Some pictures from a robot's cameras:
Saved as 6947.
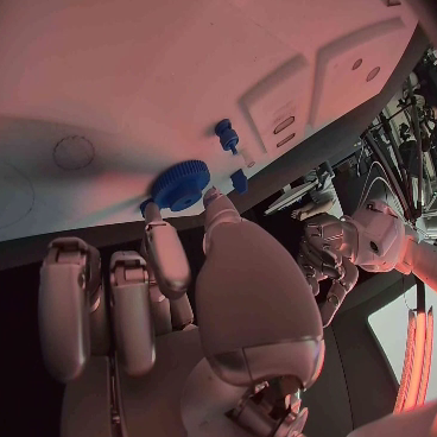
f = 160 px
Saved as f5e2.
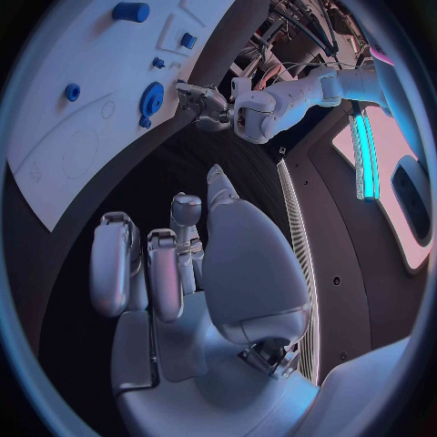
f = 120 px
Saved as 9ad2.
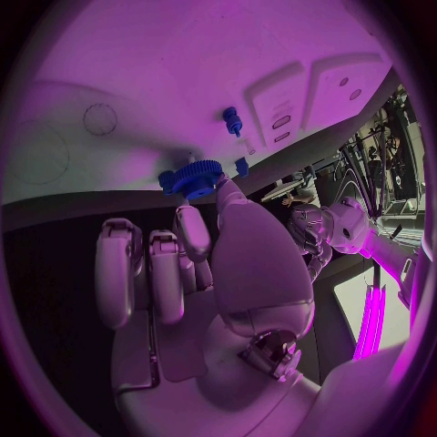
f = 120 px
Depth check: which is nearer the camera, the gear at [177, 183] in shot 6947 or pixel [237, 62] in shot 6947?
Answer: Pixel [237, 62] in shot 6947
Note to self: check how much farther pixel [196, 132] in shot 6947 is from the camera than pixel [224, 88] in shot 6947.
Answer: ~2.4 cm
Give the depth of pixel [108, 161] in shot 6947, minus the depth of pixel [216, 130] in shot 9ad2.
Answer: -2.9 cm
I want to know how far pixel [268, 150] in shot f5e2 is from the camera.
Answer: ~241.4 cm
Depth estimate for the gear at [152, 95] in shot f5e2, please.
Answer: ~16.9 cm
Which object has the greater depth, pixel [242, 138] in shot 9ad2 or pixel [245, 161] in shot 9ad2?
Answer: Pixel [245, 161] in shot 9ad2
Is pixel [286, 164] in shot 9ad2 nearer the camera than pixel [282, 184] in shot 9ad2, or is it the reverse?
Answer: Pixel [286, 164] in shot 9ad2
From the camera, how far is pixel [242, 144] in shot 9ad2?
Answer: ~15.2 cm
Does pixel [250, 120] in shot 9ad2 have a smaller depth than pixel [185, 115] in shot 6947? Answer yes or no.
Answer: No
